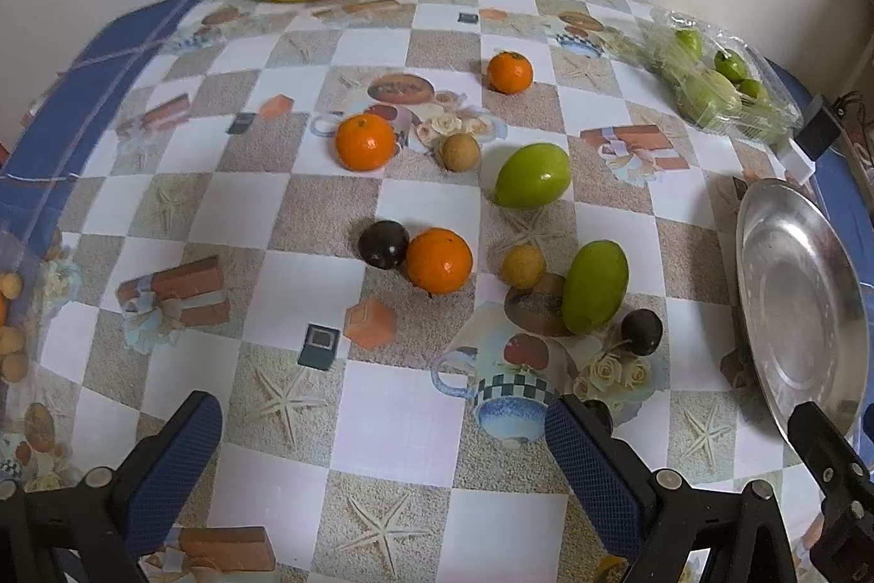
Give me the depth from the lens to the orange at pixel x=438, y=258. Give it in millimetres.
198 millimetres
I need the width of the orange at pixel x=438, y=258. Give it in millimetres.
35 millimetres
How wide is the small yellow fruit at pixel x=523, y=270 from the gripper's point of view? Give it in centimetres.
2.3 centimetres
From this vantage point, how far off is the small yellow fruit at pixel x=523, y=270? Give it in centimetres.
20.2 centimetres
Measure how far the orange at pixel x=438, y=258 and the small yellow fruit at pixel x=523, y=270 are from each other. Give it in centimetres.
4.8 centimetres
